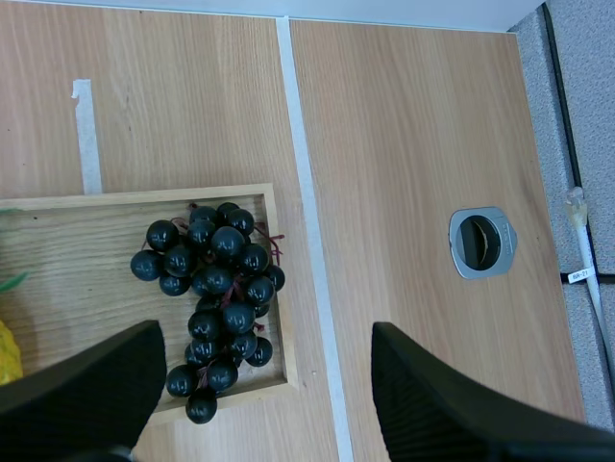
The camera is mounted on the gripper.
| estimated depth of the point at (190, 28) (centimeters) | 30 |
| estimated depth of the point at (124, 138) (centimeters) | 28 |
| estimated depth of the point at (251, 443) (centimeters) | 29 |
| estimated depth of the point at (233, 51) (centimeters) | 31 |
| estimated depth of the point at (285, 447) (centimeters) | 30 |
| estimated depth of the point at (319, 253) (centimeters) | 32 |
